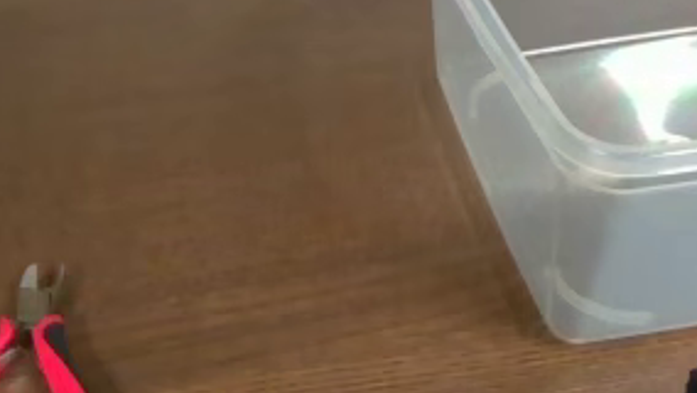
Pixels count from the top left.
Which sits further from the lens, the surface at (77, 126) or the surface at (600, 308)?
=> the surface at (77, 126)
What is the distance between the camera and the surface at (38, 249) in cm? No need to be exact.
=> Depth: 32cm.
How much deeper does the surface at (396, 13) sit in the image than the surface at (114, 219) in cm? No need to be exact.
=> The surface at (396, 13) sits 10cm further back.
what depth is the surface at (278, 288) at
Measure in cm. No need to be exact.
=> Somewhere near 30cm.
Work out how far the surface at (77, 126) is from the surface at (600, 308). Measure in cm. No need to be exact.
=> Best guess: 25cm.
